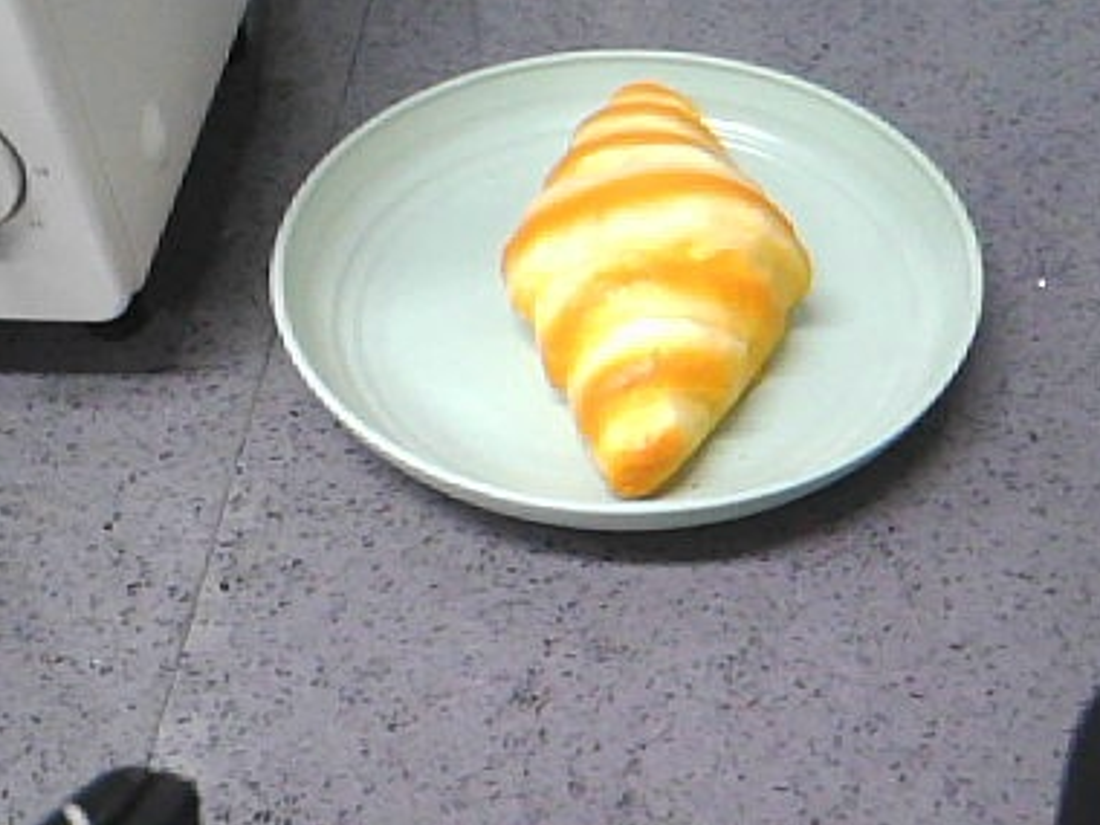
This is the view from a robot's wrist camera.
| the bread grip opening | 7.4 centimeters |
